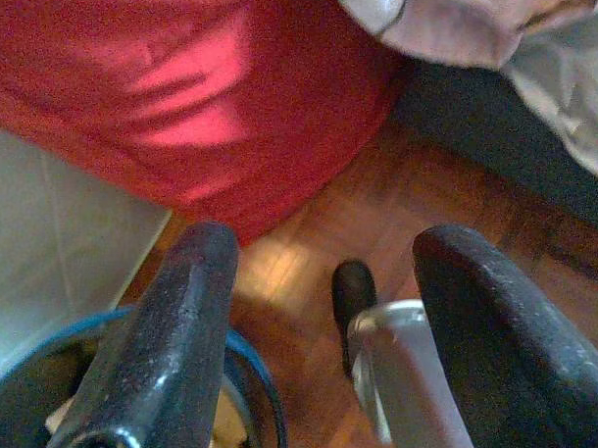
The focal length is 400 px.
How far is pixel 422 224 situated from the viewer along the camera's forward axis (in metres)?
0.654

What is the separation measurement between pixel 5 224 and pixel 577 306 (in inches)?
30.73

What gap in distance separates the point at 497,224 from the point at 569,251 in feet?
0.394

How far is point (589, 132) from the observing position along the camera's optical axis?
0.401 m

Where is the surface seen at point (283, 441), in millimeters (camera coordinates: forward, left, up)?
(544, 22, -300)

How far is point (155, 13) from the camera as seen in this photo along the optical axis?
0.685 ft

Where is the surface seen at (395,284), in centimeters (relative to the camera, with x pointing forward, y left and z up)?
(64.5, -15.6, -9.9)

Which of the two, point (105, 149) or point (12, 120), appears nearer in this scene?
point (12, 120)

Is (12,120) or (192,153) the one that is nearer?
(12,120)

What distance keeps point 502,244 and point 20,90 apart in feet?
2.149

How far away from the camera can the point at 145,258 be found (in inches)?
27.00

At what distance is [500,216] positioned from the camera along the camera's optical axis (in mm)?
647

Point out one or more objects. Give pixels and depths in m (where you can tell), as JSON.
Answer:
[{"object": "pale wall panel", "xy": [51, 250], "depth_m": 0.461}, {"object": "red cushion", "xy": [179, 94], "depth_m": 0.277}, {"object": "blue-rimmed container", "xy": [262, 396]}]

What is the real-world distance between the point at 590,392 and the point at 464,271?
28mm

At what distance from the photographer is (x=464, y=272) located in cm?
7.7

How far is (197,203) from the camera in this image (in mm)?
434

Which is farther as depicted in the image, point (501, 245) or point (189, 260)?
point (501, 245)

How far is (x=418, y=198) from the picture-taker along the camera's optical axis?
2.161 feet
